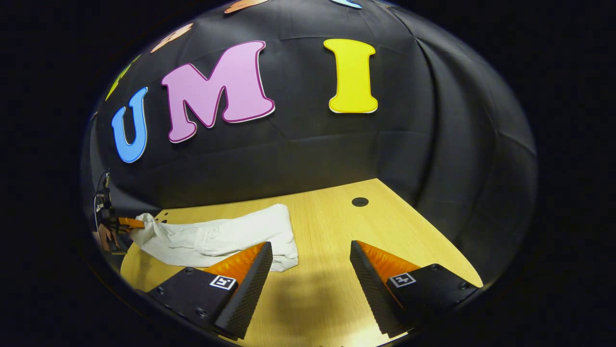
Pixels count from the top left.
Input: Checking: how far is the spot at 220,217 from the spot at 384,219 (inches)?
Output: Approx. 22.1in
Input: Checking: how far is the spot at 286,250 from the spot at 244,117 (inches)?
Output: Approx. 16.4in
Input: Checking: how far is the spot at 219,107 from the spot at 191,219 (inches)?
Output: Approx. 19.6in
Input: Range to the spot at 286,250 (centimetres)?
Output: Approx. 30.9cm
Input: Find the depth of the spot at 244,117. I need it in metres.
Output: Approx. 0.391m
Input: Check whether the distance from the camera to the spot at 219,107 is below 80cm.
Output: Yes
